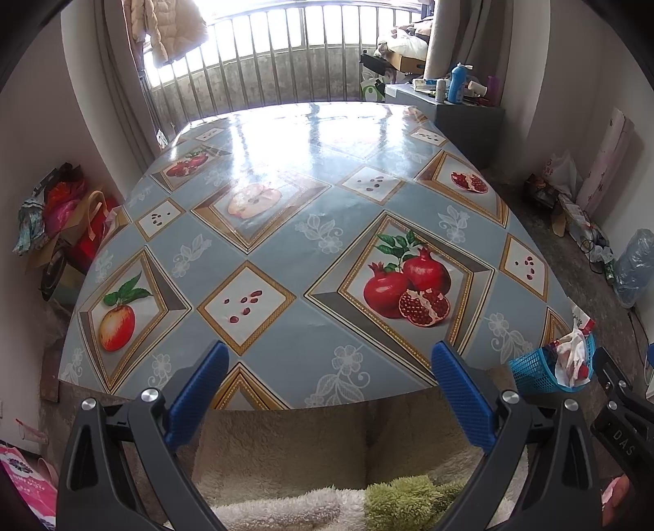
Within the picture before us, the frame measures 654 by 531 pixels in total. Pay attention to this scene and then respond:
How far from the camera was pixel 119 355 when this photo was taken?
0.566 feet

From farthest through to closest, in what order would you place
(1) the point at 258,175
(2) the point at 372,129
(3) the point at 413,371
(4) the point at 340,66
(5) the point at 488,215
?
(4) the point at 340,66
(2) the point at 372,129
(1) the point at 258,175
(5) the point at 488,215
(3) the point at 413,371

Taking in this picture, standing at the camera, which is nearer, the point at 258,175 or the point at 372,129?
the point at 258,175

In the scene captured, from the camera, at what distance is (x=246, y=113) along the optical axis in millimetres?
523

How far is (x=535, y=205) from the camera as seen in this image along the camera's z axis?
0.959 m

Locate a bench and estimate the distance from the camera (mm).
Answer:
(286, 253), 235 mm

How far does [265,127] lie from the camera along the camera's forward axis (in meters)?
0.439

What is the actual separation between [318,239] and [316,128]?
29.1cm

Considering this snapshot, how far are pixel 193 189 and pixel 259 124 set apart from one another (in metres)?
0.241

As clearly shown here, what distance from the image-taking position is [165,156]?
16.42 inches

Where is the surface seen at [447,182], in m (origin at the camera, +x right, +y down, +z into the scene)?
(0.163, -0.125, 0.294)

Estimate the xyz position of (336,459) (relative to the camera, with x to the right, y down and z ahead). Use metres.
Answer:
(0.008, 0.153, 0.169)

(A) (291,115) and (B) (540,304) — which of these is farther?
(A) (291,115)

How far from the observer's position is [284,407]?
0.511 ft

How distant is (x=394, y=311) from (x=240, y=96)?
92.60 inches

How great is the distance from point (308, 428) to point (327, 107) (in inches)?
23.35

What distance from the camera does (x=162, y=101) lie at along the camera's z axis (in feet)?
4.907

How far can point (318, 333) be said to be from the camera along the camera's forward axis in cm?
18.7
